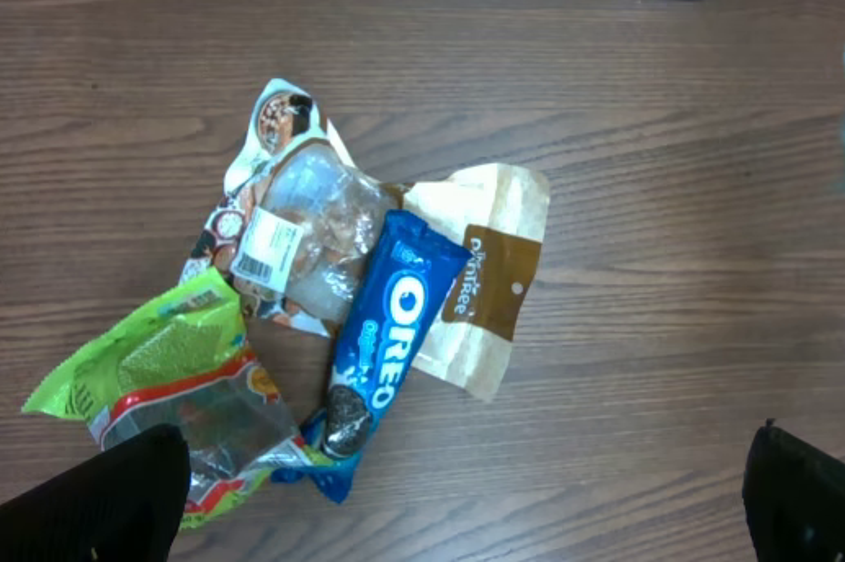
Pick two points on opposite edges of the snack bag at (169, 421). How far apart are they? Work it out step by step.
Real span ≈ 12.8 cm
Opposite edges: (114, 325), (221, 512)
Apparent span = √((221 − 114)² + (512 − 325)²) = 215 px
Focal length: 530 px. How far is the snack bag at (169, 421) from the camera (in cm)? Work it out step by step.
Distance from the camera = focal length × real span / apparent span = 530 × 12.8 / 215 = 31.6 cm
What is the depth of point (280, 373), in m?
0.368
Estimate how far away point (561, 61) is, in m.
0.412
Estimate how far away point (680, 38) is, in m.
0.428
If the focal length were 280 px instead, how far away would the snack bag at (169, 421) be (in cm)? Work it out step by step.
Distance from the camera = focal length × real span / apparent span = 280 × 12.8 / 215 = 16.7 cm
